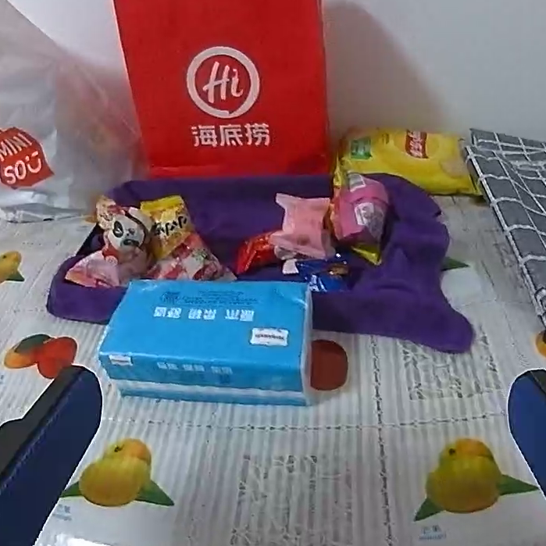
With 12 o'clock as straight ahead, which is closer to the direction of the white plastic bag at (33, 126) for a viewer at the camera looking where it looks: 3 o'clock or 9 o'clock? 9 o'clock
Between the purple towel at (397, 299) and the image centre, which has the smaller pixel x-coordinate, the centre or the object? the centre
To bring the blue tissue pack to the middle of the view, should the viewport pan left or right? left
